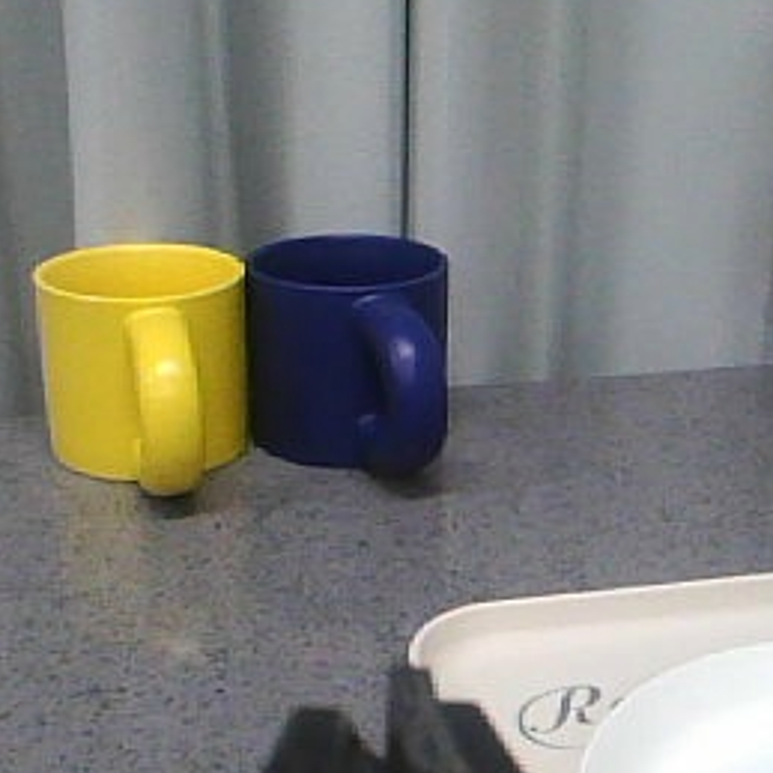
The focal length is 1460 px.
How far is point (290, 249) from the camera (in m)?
0.67
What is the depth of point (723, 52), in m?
0.67
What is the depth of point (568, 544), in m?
0.56
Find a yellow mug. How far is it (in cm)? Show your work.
Pixel: (141, 323)
Edges: (45, 372), (242, 367)
Size in the image = √((242 − 45)² + (372 − 367)²) = 197 px
True size ≈ 8.2 cm
Distance from the camera = focal length × true size ÷ size in the image = 1460 × 8.2 ÷ 197 = 60.8 cm
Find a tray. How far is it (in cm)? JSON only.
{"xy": [544, 667], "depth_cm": 47.6}
